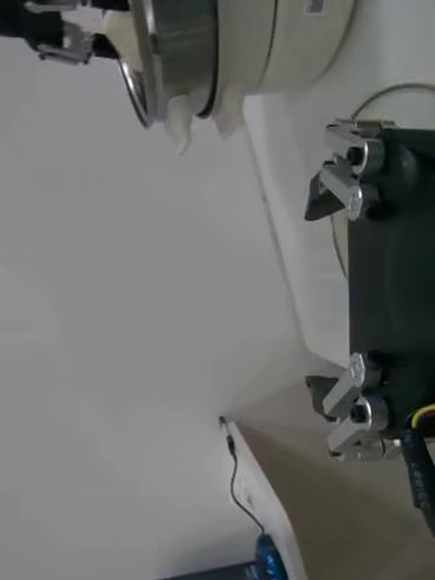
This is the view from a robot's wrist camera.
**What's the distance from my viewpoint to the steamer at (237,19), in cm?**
Depth: 35.6 cm.

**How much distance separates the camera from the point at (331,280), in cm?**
Close to 60.9 cm.

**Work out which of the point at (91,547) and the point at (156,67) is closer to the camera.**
The point at (156,67), I think.

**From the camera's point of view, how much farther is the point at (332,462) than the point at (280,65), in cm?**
42.2 cm behind.

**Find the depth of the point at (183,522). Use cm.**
79.5 cm or so.

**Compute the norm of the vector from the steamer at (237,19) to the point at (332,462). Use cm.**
Estimated: 82.3 cm.

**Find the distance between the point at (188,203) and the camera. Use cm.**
The depth is 77.5 cm.

